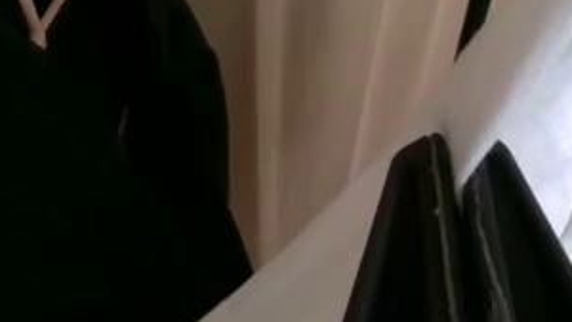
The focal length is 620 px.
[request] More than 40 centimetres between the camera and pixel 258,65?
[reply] Yep.
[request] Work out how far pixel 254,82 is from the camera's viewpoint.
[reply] ~84.6 centimetres.
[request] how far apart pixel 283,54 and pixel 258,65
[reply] ~3.8 centimetres.
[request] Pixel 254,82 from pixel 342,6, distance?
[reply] ~15.7 centimetres.
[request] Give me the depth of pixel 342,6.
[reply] ~84.6 centimetres.
